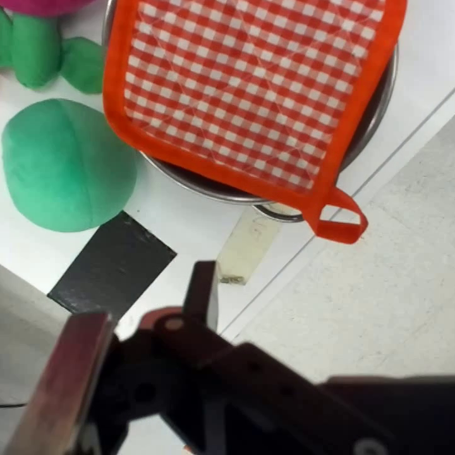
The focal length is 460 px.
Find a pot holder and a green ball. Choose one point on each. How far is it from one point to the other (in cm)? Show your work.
Pot holder: pixel (250, 94), depth: about 19.7 cm
Green ball: pixel (66, 165), depth: about 21.6 cm
Offset in the image plane: about 9.0 cm
Depth offset = 21.6 - 19.7 = 1.9 cm
Total distance = sqrt(offset in the image plane^2 + depth offset^2) = sqrt(9.0^2 + 1.9^2) = 9.2 cm
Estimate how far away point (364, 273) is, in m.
1.304
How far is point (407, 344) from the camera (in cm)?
137.6
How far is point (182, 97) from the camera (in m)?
0.199
